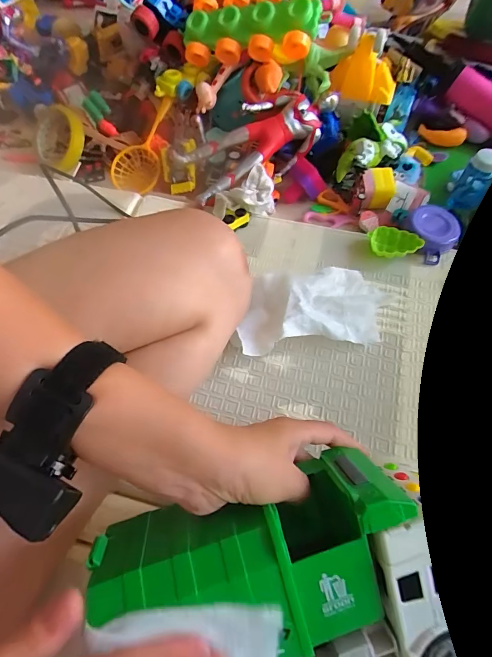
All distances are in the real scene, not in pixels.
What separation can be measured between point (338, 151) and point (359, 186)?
0.239 ft

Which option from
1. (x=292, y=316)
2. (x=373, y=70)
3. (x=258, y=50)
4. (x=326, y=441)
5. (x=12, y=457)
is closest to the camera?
(x=12, y=457)

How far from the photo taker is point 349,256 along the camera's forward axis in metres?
0.471

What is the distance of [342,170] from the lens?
498 millimetres

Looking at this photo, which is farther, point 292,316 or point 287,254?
point 287,254

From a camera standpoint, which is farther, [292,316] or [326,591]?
[292,316]

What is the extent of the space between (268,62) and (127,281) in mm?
413

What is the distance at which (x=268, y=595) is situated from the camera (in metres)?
0.199

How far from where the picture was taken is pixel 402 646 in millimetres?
218

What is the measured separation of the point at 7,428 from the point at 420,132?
0.671m

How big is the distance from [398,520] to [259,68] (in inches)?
22.21

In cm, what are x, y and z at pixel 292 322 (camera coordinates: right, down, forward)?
(4.8, -0.6, 37.7)

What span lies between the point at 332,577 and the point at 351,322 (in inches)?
9.86

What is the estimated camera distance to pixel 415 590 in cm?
21.6

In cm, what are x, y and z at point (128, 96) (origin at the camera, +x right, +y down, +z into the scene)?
(-19.0, -37.6, 58.9)

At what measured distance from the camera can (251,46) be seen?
18.61 inches

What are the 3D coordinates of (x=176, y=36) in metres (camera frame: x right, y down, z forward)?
(-0.101, -0.428, 0.532)

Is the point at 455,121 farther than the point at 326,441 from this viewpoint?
Yes

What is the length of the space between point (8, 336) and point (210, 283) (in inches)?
5.81

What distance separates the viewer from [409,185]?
20.34 inches

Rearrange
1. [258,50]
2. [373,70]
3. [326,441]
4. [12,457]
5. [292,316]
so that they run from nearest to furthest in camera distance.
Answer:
[12,457]
[326,441]
[292,316]
[258,50]
[373,70]

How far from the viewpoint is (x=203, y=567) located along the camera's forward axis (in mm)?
204

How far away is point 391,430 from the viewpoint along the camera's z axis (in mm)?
363
